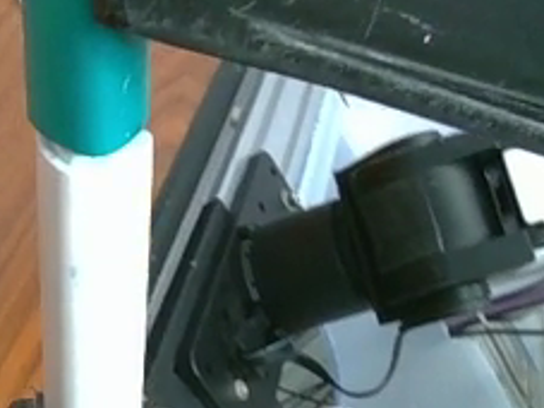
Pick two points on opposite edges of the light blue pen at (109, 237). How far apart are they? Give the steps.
True span: about 1.2 cm
Edge pixels: (39, 237), (147, 237)
Span in the image = 147 - 39 = 108 px
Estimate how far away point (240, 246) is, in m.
0.51
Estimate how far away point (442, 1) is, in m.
0.10
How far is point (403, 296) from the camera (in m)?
0.44
